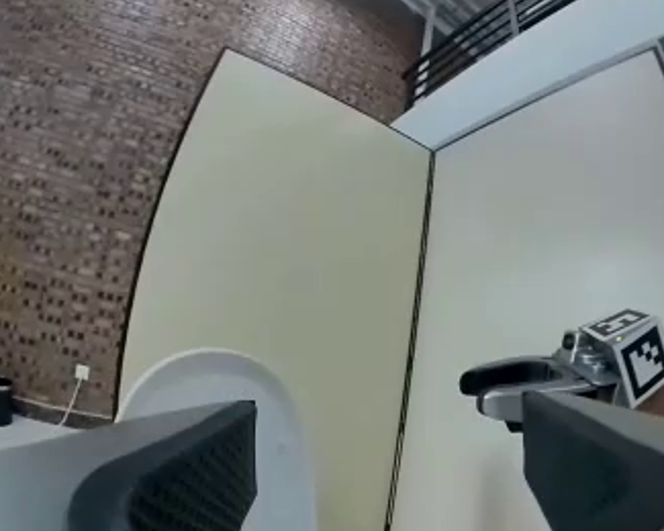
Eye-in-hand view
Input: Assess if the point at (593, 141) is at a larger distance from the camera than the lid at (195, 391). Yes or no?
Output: Yes
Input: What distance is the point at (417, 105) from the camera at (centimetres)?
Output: Around 251.2 centimetres.
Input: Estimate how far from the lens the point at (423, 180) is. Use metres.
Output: About 1.144 metres from the camera.
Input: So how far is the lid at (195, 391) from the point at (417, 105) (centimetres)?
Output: 279.3 centimetres or so.
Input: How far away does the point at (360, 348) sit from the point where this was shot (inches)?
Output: The camera is 38.0 inches from the point at (360, 348).
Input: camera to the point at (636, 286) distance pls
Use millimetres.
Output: Depth: 448 millimetres.
